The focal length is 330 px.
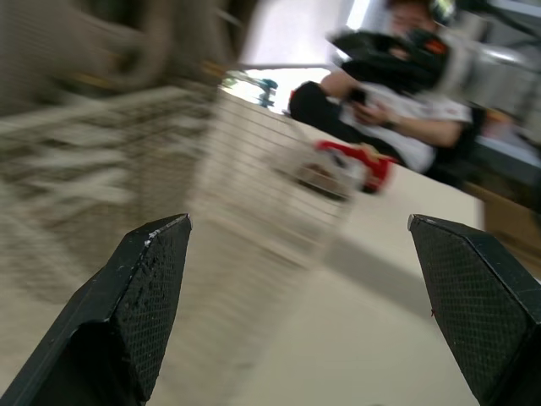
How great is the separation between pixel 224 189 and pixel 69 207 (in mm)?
274

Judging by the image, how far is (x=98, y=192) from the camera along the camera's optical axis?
22.9 centimetres

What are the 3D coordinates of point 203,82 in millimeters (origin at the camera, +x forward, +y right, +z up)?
(256, -55, 93)

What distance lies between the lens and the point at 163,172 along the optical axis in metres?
0.28

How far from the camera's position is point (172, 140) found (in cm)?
27.4

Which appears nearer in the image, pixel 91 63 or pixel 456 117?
pixel 91 63

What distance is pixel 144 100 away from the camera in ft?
0.73

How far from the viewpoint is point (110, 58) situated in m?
0.18

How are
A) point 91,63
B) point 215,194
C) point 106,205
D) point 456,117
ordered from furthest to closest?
point 456,117 > point 215,194 > point 106,205 > point 91,63

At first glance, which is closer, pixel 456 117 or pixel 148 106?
pixel 148 106

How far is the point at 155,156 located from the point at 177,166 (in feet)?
0.11

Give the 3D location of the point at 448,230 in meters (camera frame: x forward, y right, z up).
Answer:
(0.082, 0.043, -0.007)

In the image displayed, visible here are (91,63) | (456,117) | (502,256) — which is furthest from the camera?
(456,117)

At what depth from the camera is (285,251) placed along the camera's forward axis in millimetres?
406

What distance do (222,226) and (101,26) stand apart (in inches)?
10.91

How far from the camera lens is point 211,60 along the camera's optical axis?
0.24 m

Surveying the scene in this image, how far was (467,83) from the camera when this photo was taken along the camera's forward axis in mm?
313

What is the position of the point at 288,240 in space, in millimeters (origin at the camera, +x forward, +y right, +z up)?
(424, 18, -48)

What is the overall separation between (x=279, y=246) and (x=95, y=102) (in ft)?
0.88

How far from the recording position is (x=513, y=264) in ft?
0.22

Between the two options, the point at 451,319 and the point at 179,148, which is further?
the point at 179,148

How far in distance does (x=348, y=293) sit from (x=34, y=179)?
1.022 feet

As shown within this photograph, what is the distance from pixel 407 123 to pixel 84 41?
1123 millimetres
